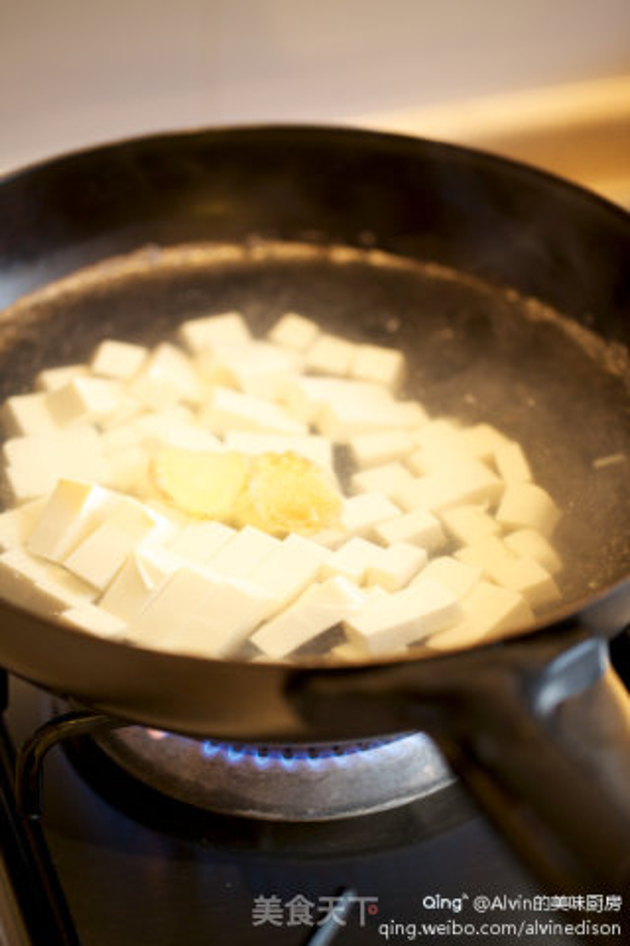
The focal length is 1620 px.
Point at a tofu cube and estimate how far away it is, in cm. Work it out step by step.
Pixel: (402, 617)
Edge pixels: (349, 637), (455, 600)
Span in pixels = √((455 - 349)² + (637 - 600)²) = 112 px
Physical span ≈ 3.5 cm
Depth = focal length × physical span / span in pixels = 1620 × 3.5 / 112 = 50.6 cm
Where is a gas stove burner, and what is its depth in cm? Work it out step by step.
Pixel: (282, 773)
Edge pixels: (97, 742), (447, 781)
Span in pixels = √((447 - 97)² + (781 - 742)²) = 352 px
Physical span ≈ 12.1 cm
Depth = focal length × physical span / span in pixels = 1620 × 12.1 / 352 = 55.7 cm
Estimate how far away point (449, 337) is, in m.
0.651
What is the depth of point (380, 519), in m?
0.559
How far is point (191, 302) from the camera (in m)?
0.672
